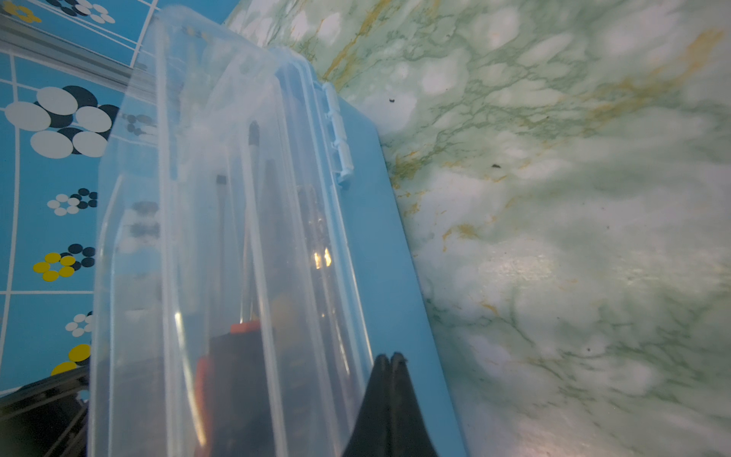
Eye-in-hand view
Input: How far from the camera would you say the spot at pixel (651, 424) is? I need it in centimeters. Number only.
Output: 10.4
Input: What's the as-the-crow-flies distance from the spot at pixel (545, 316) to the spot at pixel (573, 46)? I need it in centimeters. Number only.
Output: 12.7
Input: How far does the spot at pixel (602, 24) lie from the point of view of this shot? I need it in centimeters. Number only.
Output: 12.1
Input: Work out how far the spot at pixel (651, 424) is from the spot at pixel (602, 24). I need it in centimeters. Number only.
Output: 16.7
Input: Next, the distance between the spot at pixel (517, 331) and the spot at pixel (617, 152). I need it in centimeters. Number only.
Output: 9.2
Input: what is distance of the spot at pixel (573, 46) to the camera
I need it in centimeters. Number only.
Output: 12.7
